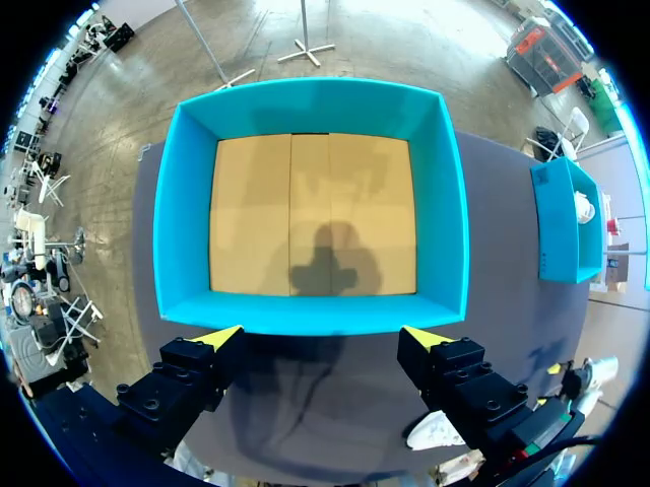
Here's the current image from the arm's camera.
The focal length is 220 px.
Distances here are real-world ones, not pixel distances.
Distance (the spot at pixel (253, 232), the spot at pixel (275, 303)): 12.3 cm
sensor-to-spot at pixel (189, 343) distance: 7.3 cm
the spot at pixel (275, 303) camera depth: 29.1 cm
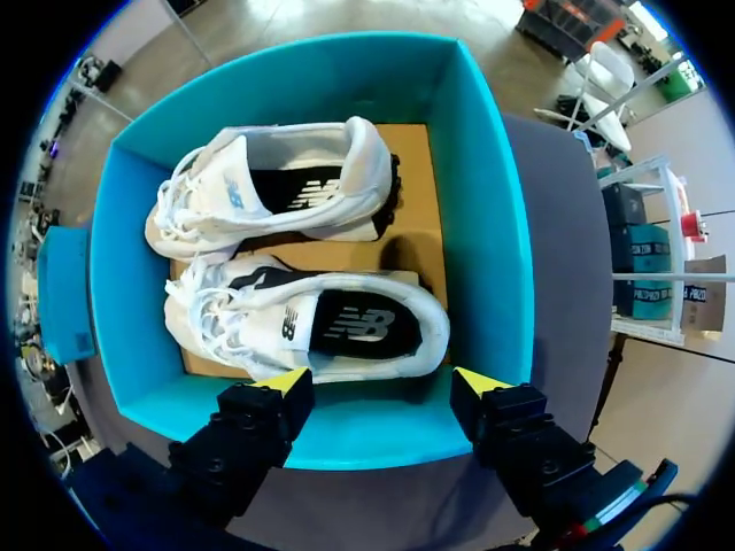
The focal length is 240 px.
Distance (the spot at pixel (301, 375), the spot at pixel (573, 373)): 38.6 cm
sensor-to-spot at pixel (301, 375) distance: 9.8 cm
the spot at pixel (521, 246) camera depth: 11.6 cm
